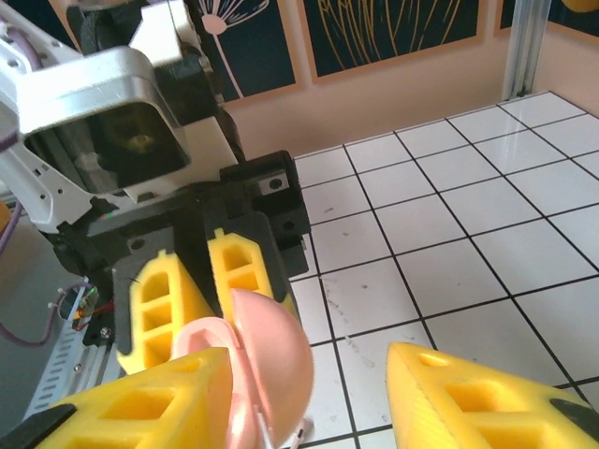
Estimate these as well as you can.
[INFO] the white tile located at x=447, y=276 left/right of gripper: Right
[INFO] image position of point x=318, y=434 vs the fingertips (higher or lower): Lower
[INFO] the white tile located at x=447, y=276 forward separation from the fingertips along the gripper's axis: 301 mm
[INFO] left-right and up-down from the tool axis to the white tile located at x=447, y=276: 174 mm right, 176 mm down
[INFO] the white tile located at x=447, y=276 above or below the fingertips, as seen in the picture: Above
